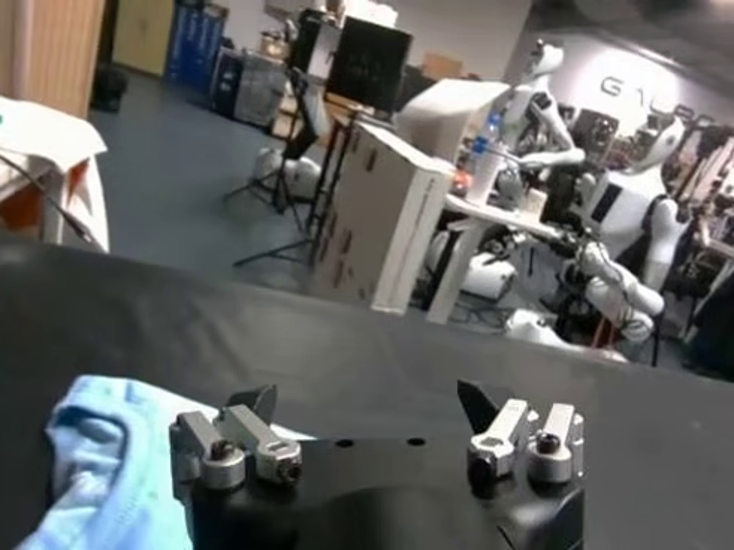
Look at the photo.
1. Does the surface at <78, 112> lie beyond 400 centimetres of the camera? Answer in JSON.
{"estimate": false}
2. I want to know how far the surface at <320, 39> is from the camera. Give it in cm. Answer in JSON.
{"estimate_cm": 289.5}
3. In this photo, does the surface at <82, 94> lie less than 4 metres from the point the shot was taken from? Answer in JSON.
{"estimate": true}
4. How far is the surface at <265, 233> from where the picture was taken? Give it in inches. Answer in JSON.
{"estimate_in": 118.2}
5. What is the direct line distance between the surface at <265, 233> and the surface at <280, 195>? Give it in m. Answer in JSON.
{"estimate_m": 0.695}
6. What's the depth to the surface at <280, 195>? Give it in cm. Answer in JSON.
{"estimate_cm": 361.1}
